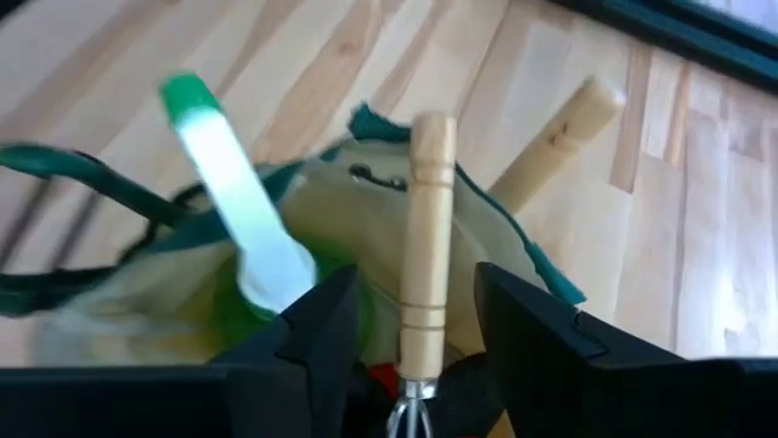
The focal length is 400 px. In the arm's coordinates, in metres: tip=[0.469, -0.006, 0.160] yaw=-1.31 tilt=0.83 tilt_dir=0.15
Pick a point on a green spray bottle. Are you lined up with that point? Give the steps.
Green spray bottle: pixel (231, 194)
Where the gripper would land if it went straight down: (403, 315)
Gap right in the picture ≈ -0.056 m
Gap up in the picture ≈ 0.024 m
Picture right, in the arm's axes = (cos(yaw), sin(yaw)) = (cos(-1.31), sin(-1.31)) = (0.258, -0.966)
Picture up, in the arm's axes = (-sin(yaw), cos(yaw)) = (0.966, 0.258)
Move = gap right × picture right + gap up × picture up = -0.056 × (0.258, -0.966) + 0.024 × (0.966, 0.258) = (0.009, 0.060) m
Goal = tip + move = (0.469, -0.006) + (0.009, 0.060) = (0.478, 0.054) m
Length of the move = √(0.009² + 0.060²) = 0.061 m
Lined up (within 0.02 m)? 0.061 ≥ 0.02, so no
